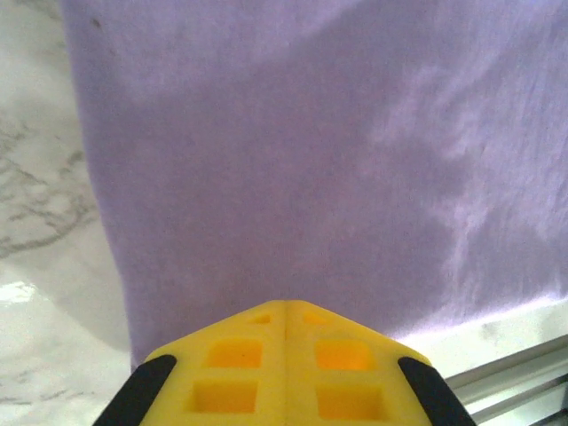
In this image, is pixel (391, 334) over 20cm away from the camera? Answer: Nope.
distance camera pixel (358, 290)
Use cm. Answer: 13.4cm.
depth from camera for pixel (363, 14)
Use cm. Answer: 11.0cm.
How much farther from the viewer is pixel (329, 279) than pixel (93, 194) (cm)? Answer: 3.5cm.
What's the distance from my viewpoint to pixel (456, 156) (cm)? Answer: 13.8cm.
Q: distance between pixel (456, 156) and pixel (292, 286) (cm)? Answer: 8.4cm.
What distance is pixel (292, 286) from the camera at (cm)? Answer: 12.1cm.
